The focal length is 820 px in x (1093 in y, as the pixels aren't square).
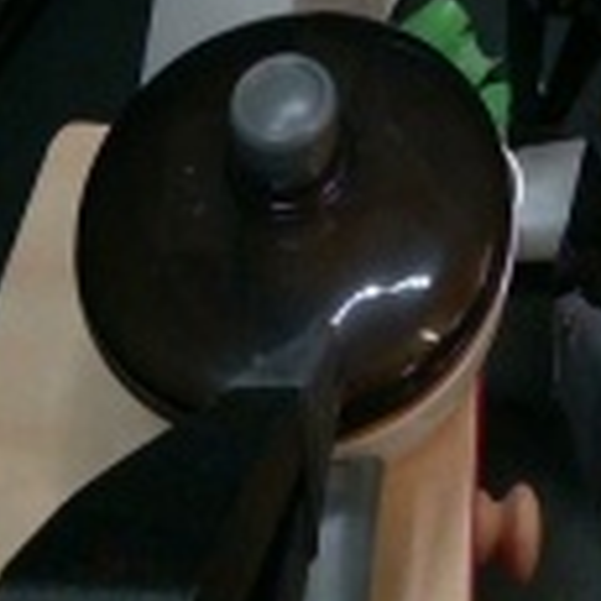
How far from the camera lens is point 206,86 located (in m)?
0.215

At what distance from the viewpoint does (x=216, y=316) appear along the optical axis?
0.181 m

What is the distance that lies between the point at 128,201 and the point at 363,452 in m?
0.071

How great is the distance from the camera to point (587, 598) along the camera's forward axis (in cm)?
29.4

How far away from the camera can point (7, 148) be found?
16.67 inches

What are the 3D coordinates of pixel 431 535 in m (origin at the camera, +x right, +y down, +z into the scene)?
(0.030, 0.040, 0.187)

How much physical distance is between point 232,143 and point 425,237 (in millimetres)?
47

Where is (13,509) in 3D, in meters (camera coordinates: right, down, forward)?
(-0.068, 0.037, 0.210)

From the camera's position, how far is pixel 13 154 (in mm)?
422

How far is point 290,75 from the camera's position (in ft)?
0.629

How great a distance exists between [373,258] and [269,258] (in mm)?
23

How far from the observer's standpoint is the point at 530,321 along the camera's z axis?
1.117 feet

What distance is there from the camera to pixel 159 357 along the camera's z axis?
0.178 meters
